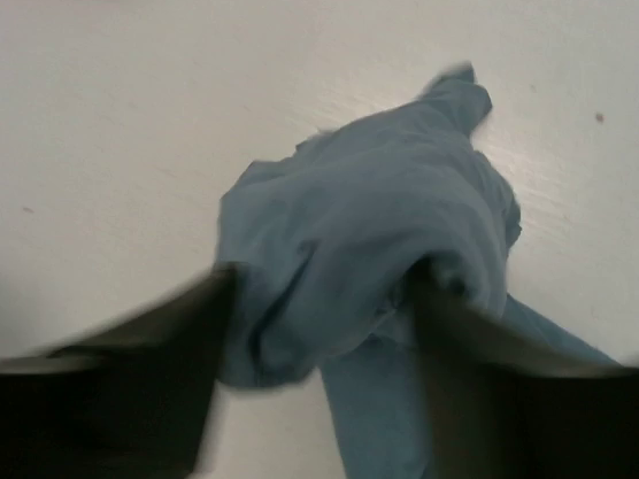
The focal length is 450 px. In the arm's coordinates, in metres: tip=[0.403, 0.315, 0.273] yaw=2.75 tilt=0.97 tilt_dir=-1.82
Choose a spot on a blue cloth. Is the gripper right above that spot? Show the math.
Blue cloth: at (329, 223)
Spot straight below the gripper: (321, 274)
Error right in the picture ≈ 0.004 m
Error up in the picture ≈ 0.016 m
Picture right, in the arm's axes = (cos(yaw), sin(yaw)) = (cos(2.75), sin(2.75)) = (-0.924, 0.382)
Picture up, in the arm's axes = (-sin(yaw), cos(yaw)) = (-0.382, -0.924)
Move = error right × picture right + error up × picture up = 0.004 × (-0.924, 0.382) + 0.016 × (-0.382, -0.924) = (-0.010, -0.013) m
Target = tip + move = (0.403, 0.315) + (-0.010, -0.013) = (0.393, 0.302) m
Length of the move = √((-0.010)² + (-0.013)²) = 0.016 m
Lined up (within 0.02 m)? 0.016 < 0.02, so yes
